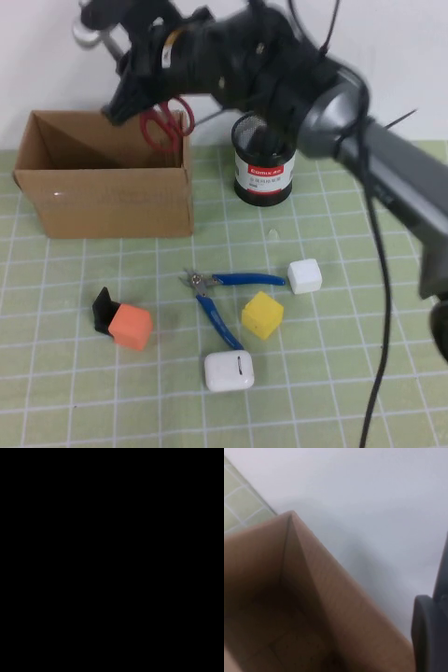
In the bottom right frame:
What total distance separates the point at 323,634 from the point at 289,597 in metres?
0.067

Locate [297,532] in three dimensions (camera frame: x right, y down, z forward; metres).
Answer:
(-0.037, -0.027, 0.268)

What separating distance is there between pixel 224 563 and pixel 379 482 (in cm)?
16.4

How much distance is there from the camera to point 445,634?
8.4cm

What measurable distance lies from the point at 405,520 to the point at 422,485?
4.0 cm

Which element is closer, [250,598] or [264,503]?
[250,598]

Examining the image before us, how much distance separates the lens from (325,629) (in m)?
0.325

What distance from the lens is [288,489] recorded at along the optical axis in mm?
384

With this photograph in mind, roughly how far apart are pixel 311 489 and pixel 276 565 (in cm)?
10.8

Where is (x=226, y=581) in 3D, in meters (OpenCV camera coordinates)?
(-0.104, 0.020, 0.271)

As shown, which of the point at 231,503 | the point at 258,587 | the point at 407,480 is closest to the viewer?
the point at 407,480

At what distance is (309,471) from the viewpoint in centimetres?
34.4

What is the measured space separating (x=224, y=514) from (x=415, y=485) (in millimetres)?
274

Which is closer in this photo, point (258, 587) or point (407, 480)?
point (407, 480)

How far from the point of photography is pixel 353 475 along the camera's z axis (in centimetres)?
30.2

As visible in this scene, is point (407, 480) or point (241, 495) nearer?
point (407, 480)

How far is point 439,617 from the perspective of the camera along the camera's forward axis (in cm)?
9.5

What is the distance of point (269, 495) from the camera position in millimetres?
422

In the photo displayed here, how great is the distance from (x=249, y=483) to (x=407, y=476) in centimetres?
28.1

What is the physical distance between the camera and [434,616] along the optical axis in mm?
98

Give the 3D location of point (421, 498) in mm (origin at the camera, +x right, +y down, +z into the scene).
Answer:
(77, -55, 254)

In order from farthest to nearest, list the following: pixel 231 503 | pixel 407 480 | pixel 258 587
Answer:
pixel 231 503 → pixel 258 587 → pixel 407 480

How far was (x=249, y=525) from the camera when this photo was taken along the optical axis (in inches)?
15.90
